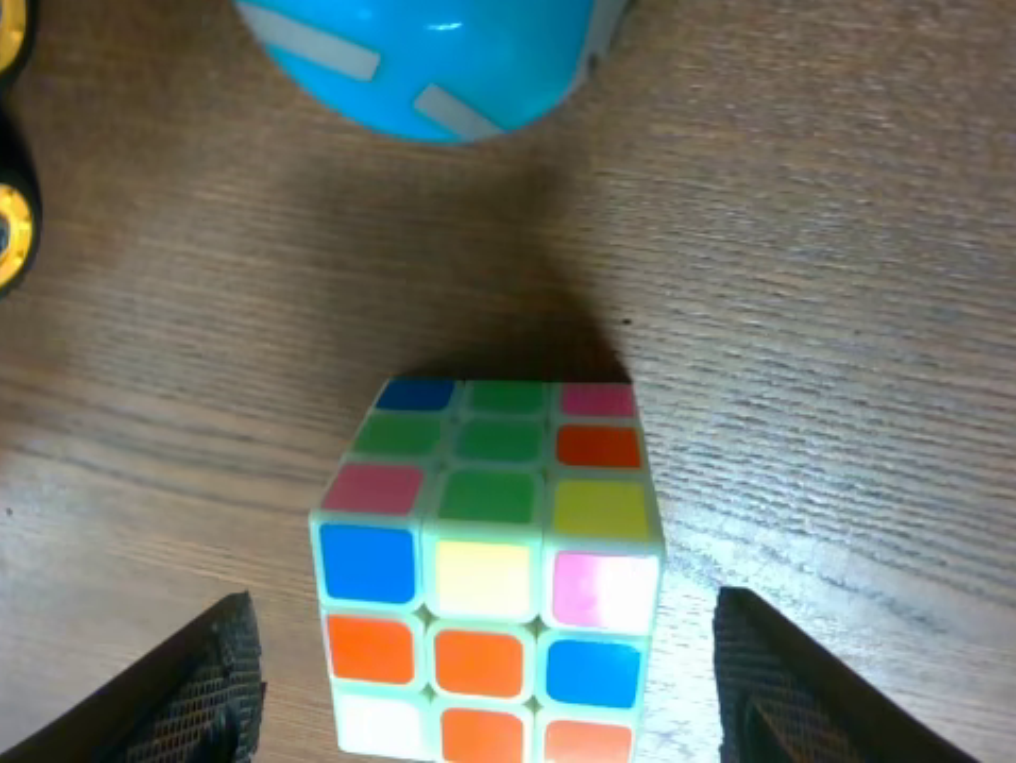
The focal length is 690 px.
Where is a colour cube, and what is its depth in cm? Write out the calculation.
Pixel: (485, 526)
Edge pixels: (317, 570), (662, 570)
Span in the image = 662 − 317 = 345 px
True span ≈ 5.4 cm
Distance from the camera = focal length × true span / span in the image = 690 × 5.4 / 345 = 10.8 cm
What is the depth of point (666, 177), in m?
0.133
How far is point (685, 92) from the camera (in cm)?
12.7
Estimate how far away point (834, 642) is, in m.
0.174
